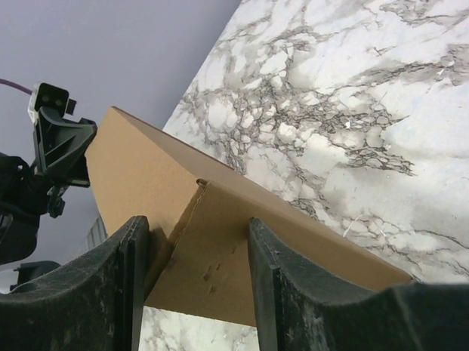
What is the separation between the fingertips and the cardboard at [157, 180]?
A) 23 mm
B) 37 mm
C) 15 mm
B)
